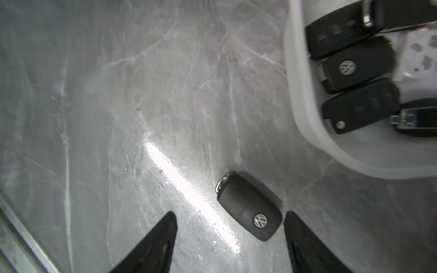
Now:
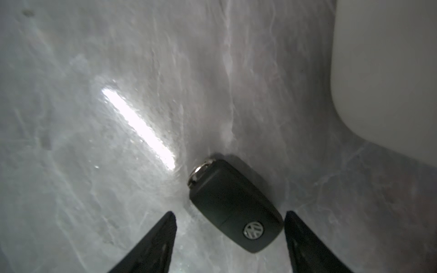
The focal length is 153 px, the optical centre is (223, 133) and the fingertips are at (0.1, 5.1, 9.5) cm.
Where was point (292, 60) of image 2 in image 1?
[270, 109]
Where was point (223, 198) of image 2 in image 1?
[237, 199]
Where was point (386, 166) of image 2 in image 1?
[358, 170]
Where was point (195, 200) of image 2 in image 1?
[220, 201]
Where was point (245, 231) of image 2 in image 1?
[254, 221]
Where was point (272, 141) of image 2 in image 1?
[267, 159]
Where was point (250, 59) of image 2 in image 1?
[246, 112]
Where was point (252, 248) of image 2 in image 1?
[262, 236]
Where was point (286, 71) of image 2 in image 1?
[268, 116]
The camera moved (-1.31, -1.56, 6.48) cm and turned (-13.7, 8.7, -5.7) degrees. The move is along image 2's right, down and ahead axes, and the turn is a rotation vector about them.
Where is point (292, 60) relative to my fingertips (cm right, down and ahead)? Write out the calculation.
In image 1: (270, 109)
Lens distortion: small
Without the rotation = (270, 109) rotated by (13.7, -8.7, 5.7) degrees = (252, 75)
Parallax in x = 252 − 292 = -40 px
Pixels from centre = 252 − 223 = 29 px
Depth = (focal length × move right − pixels from centre × move ahead) / parallax = (153 × (-1.31) − 29 × 6.48) / (-40) = (-200.43 − 187.92) / (-40) = -388.35 / (-40) = 9.7 cm
Right of the camera ≈ 4.3 cm
Down from the camera ≈ -4.3 cm
From the fingertips = (right, down, depth) − fingertips = (4.3, -4.3, 9.7) − (0.1, 5.1, 9.5) = (4.2, -9.4, 0.2) cm
Is that point where the fingertips would close? no
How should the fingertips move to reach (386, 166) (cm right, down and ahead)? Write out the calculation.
In image 1: (358, 170)
Lens distortion: small
Without the rotation = (358, 170) rotated by (13.7, -8.7, 5.7) degrees = (316, 141)
Parallax in x = 316 − 386 = -70 px
Pixels from centre = 316 − 223 = 93 px
Depth = (focal length × move right − pixels from centre × move ahead) / parallax = (153 × (-1.31) − 93 × 6.48) / (-70) = (-200.43 − 602.64) / (-70) = -803.07 / (-70) = 11.5 cm
Right of the camera = (x − centre x) × depth / focal length = (386 − 223) × 11.5 / 153 = 12.3 cm
Down from the camera = (y − centre y) × depth / focal length = (166 − 133) × 11.5 / 153 = 2.5 cm
From the fingertips = (right, down, depth) − fingertips = (12.3, 2.5, 11.5) − (0.1, 5.1, 9.5) = (12.2, -2.6, 2.0) cm
Is that point where the fingertips would close? no
